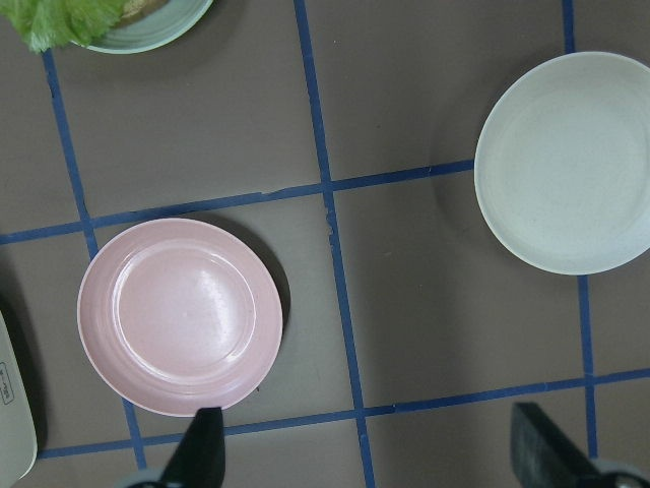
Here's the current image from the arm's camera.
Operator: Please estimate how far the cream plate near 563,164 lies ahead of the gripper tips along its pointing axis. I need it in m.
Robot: I'd say 0.30 m.
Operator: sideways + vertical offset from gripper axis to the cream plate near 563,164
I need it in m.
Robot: 0.21 m to the right and 0.10 m up to line up with the cream plate near 563,164.
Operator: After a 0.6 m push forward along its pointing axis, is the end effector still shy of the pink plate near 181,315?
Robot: no
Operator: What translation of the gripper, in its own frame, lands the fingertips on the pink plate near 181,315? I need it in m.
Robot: The hand-frame displacement from the fingertips to the pink plate near 181,315 is 0.17 m to the left, 0.05 m down and 0.33 m forward.
